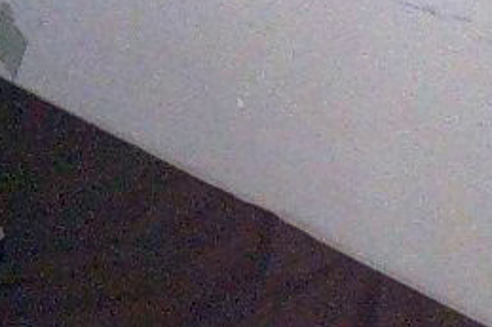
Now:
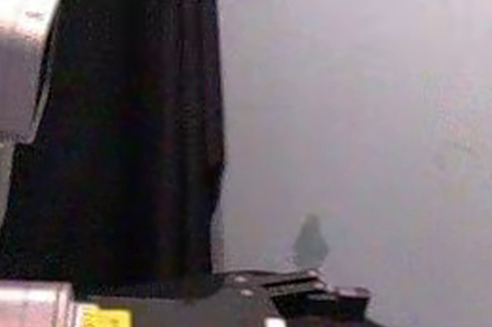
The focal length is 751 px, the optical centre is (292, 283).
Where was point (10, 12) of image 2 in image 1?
out of view
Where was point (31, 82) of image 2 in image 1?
out of view
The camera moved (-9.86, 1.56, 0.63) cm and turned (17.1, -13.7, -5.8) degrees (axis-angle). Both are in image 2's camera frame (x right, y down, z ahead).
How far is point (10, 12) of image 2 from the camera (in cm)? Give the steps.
Match in image 1: out of view, so can't triangulate
Depth ≈ 22.7 cm
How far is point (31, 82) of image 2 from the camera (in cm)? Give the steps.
Match in image 1: out of view, so can't triangulate
Depth ≈ 23.4 cm
